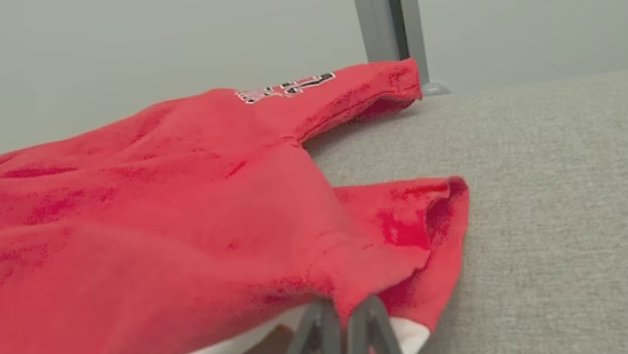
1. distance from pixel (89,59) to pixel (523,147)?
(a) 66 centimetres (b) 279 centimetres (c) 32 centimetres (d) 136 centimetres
a
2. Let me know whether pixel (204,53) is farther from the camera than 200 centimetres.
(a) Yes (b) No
b
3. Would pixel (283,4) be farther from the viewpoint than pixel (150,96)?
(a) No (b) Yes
a
